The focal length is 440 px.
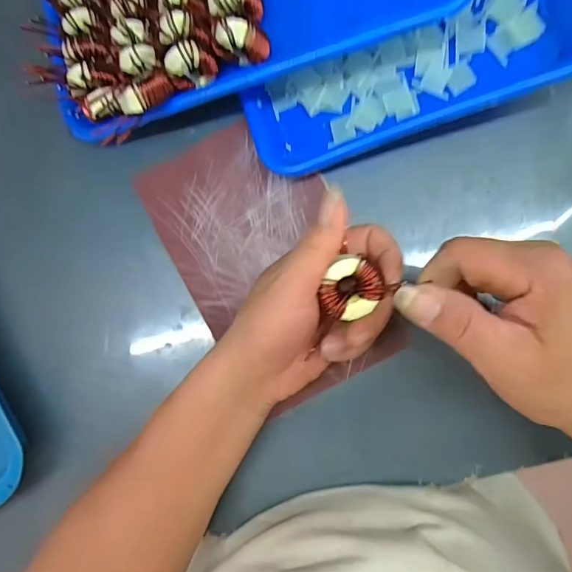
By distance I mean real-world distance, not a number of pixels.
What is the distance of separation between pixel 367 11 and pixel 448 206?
0.519ft

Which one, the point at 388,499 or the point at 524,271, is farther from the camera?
the point at 388,499

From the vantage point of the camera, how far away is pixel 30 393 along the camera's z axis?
0.466 metres

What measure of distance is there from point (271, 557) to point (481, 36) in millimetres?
406

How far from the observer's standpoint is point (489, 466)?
0.340 meters

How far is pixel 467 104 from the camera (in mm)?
316

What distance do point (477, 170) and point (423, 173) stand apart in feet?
0.138

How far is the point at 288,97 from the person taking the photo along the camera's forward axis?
0.367m

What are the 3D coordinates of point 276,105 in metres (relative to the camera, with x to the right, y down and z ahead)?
(-0.008, -0.152, 0.371)

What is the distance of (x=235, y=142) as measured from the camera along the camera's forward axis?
14.79 inches

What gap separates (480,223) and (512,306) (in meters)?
0.153

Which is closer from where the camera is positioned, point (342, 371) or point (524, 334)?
point (524, 334)

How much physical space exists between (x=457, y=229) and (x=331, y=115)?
0.138 m

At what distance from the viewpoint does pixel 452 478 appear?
13.51 inches

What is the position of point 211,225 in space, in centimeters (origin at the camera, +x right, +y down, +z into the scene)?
(-6.3, -5.1, 37.5)

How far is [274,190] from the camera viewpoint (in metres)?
0.370

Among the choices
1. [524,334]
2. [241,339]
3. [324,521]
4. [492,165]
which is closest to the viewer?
[524,334]

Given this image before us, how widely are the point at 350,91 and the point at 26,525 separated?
1.695 feet

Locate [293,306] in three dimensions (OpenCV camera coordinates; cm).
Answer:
(0.4, 1.2, 25.0)

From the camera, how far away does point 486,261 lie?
0.229m

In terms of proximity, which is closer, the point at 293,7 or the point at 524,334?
the point at 524,334

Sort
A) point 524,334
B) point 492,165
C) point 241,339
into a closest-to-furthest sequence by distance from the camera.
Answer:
point 524,334, point 241,339, point 492,165

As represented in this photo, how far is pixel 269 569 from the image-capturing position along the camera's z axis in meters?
0.302
